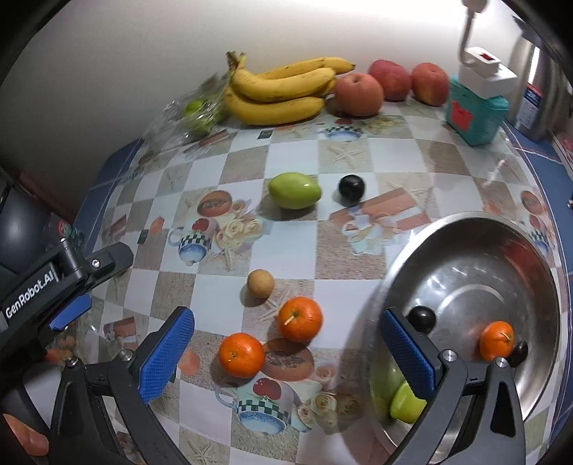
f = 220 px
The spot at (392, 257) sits 188 mm from the camera.
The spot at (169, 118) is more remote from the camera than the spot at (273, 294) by 184 mm.
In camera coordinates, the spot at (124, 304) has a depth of 252 mm.
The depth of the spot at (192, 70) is 330 mm.
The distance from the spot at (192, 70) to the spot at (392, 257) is 518 mm.
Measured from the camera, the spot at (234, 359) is 156 mm away.
